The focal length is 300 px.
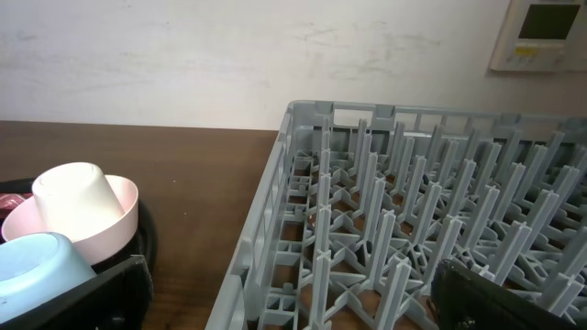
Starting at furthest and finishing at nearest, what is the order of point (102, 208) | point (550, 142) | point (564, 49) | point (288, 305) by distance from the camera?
point (564, 49) → point (550, 142) → point (102, 208) → point (288, 305)

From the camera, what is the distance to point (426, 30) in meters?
0.518

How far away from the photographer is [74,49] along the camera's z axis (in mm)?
566

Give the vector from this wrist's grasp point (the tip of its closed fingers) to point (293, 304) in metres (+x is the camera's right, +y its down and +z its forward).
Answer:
(0.003, 0.087, 0.161)

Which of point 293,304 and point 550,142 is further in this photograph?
point 550,142

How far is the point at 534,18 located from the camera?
1.629 feet

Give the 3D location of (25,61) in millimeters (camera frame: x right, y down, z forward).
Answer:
(-525, -202, 583)

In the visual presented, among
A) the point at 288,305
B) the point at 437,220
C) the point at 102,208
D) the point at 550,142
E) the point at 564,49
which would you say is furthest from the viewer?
the point at 564,49

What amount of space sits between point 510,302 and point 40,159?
646mm

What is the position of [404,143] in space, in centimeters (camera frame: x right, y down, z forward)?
(17.8, -3.2, 46.4)

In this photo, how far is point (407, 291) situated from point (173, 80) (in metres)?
0.540

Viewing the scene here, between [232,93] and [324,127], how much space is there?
0.745 ft

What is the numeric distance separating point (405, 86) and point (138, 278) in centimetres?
57.7

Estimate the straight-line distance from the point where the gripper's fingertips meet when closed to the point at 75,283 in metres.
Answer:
0.210

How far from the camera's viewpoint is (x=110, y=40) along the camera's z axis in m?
0.555

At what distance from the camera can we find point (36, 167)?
478 millimetres

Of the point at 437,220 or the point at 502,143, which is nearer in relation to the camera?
the point at 437,220

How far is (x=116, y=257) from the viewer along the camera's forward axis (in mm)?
310

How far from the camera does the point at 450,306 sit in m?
0.085

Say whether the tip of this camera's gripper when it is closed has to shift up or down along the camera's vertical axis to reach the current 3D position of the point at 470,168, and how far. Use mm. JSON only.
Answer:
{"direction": "up", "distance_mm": 30}

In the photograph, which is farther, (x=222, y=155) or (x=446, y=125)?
(x=222, y=155)

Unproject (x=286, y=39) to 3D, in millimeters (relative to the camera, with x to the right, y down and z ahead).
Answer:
(-8, -225, 539)

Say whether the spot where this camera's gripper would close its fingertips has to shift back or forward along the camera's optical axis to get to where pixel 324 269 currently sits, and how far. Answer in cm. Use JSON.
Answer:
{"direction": "forward", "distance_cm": 11.7}

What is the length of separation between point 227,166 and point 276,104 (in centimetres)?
17.8

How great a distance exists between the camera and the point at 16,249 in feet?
0.693

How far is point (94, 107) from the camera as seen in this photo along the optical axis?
621 mm

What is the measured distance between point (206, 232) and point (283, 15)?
1.279 feet
